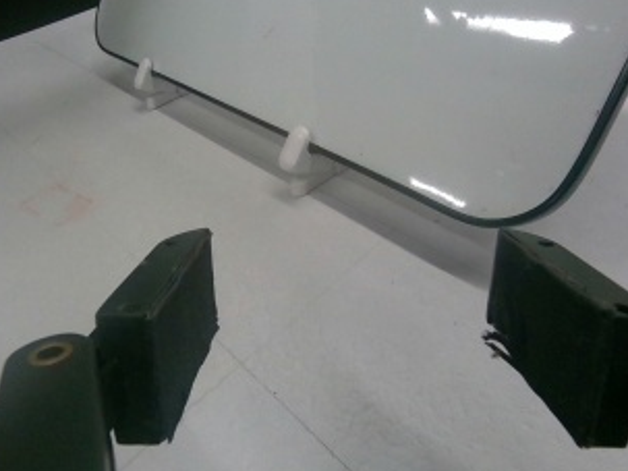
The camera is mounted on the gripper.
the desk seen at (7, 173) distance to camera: 298 mm
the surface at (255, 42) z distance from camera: 251 mm
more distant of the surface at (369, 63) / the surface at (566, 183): The surface at (369, 63)
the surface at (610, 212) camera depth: 204 mm
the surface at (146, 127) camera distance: 318 mm
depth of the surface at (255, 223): 230 mm
